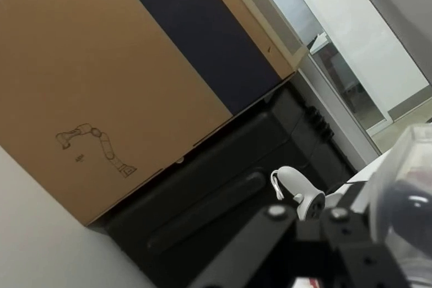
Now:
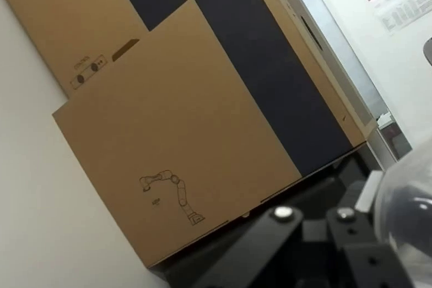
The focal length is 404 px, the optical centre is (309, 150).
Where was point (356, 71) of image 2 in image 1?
out of view
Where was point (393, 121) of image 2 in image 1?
[328, 41]
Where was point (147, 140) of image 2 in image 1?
[55, 93]
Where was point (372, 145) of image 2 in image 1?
[304, 72]
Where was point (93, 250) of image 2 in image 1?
[19, 217]
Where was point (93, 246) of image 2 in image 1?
[18, 214]
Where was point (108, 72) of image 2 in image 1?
out of view
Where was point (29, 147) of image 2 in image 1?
out of view
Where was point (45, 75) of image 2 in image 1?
out of view
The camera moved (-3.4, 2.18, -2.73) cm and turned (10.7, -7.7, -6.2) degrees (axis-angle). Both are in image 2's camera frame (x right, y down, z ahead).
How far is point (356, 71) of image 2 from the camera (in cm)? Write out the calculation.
Same point in image 1: out of view, so can't triangulate
Estimated depth ≈ 362.8 cm
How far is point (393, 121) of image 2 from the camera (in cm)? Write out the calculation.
Same point in image 1: (328, 41)
Lens distortion: small
Corrected for the turn = (328, 41) rotated by (-10.7, 7.7, 6.2) degrees = (389, 123)
Disparity in x = 389 - 393 = -4 px, too small to triangulate
Estimated depth ≈ 361.3 cm
